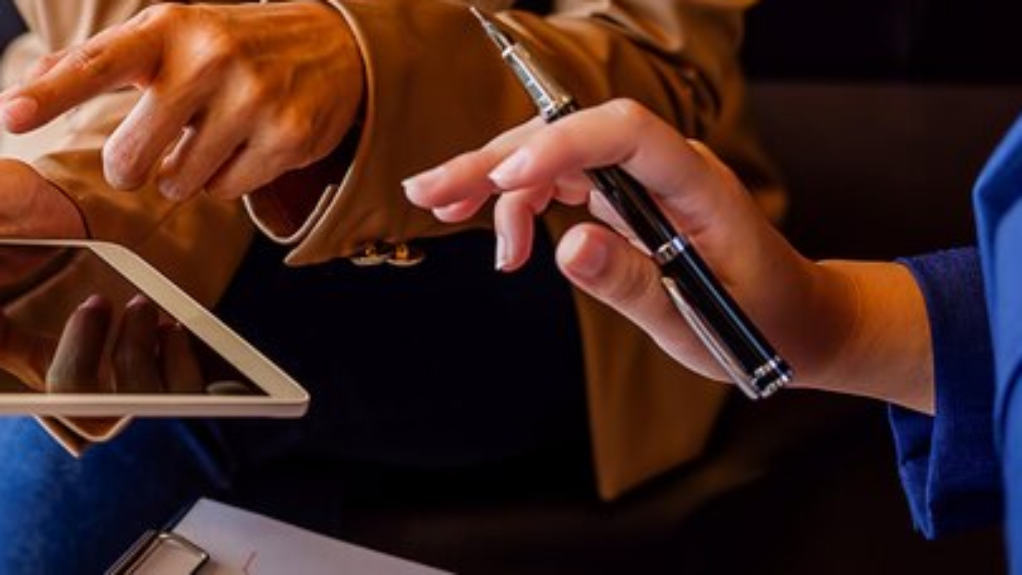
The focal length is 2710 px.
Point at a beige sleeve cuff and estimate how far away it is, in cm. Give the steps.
Location: (397, 127)
Opposite edges: (306, 263), (465, 6)
Size in the image = √((465 - 306)² + (263 - 6)²) = 302 px
Actual size ≈ 10.1 cm
Distance = focal length × actual size / size in the image = 2710 × 10.1 / 302 = 90.6 cm
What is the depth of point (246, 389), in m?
0.74
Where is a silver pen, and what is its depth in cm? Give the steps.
Location: (664, 245)
Opposite edges: (473, 8), (770, 392)
Size in the image = √((770 - 473)² + (392 - 8)²) = 485 px
Actual size ≈ 12.8 cm
Distance = focal length × actual size / size in the image = 2710 × 12.8 / 485 = 71.5 cm
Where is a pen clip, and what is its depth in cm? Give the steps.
Location: (715, 341)
Opposite edges: (659, 278), (760, 399)
Size in the image = √((760 - 659)² + (399 - 278)²) = 158 px
Actual size ≈ 4.2 cm
Distance = focal length × actual size / size in the image = 2710 × 4.2 / 158 = 72.0 cm
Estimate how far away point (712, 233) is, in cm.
74.8
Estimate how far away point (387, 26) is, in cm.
89.3
